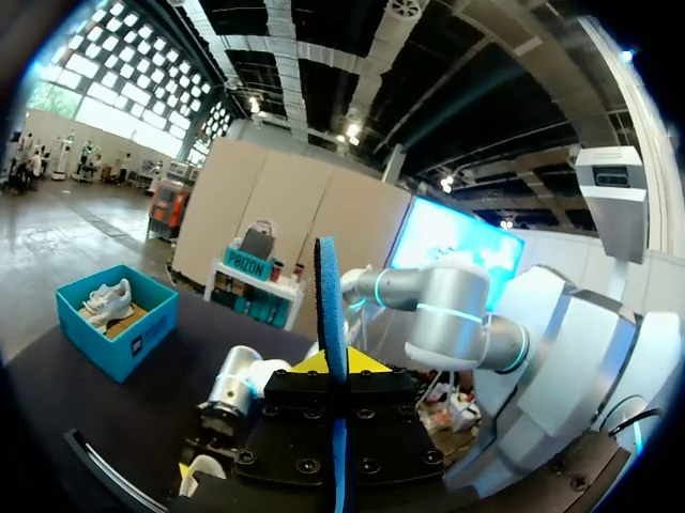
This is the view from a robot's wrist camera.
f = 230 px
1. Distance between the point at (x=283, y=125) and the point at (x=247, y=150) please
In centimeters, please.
Roughly 623.3 centimeters in a straight line.
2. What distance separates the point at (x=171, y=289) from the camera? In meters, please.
Close to 0.847 meters.
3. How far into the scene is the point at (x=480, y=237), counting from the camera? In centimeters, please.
It's roughly 155.7 centimeters from the lens.
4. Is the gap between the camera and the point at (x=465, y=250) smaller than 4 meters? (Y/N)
Y.
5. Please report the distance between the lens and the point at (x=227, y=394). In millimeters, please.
373 millimeters, roughly.
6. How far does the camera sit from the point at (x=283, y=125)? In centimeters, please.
The depth is 702.3 centimeters.
